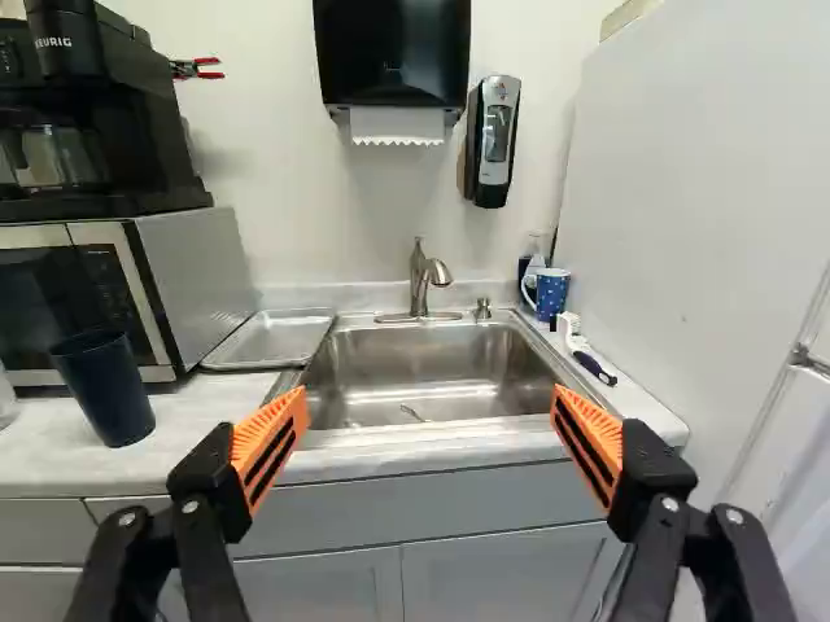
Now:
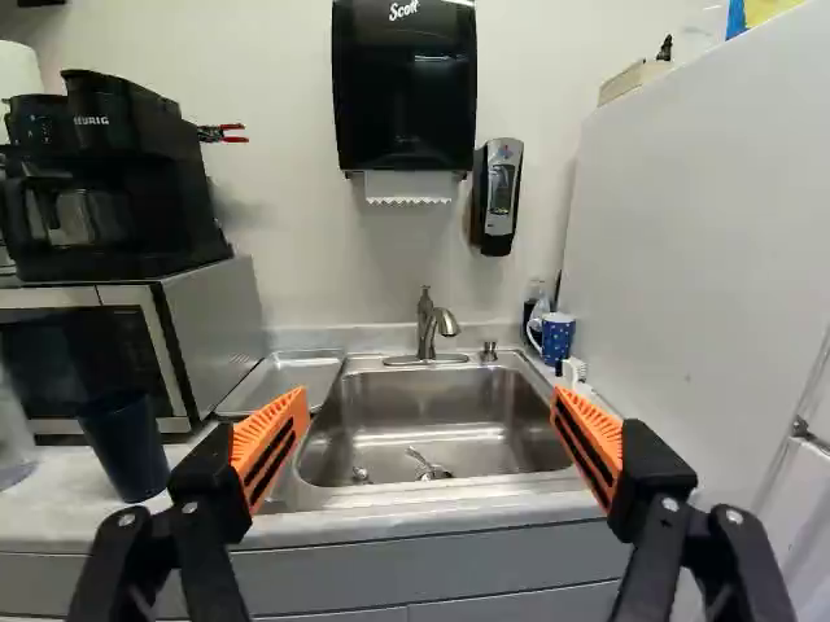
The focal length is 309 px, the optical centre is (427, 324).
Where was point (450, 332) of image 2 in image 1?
[443, 281]
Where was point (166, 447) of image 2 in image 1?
[151, 398]
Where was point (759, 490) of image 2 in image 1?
[755, 421]
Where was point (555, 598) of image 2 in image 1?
[545, 535]
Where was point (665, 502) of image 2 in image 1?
on the gripper
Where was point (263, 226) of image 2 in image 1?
[245, 174]
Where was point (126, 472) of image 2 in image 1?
[106, 415]
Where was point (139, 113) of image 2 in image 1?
[106, 36]
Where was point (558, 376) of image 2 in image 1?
[552, 331]
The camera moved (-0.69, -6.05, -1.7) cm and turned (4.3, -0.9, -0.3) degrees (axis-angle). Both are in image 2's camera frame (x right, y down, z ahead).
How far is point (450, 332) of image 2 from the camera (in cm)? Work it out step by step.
In image 1: (443, 281)
Lens distortion: small
Without the rotation = (443, 281) rotated by (-4.3, 0.9, 0.3) degrees = (448, 305)
Parallax in y = 305 - 332 = -27 px
Pixels from centre = 305 - 324 = -19 px
Depth = (focal length * move down - pixels from centre * move ahead) / parallax = (309 * (-6.05) - (-19) * (-1.7)) / (-27) = (-1869.45 - 32.3) / (-27) = -1901.75 / (-27) = 70.4 cm
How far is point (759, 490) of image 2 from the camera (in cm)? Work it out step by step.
In image 1: (755, 421)
Lens distortion: too large to triangulate
Depth ≈ 40.1 cm
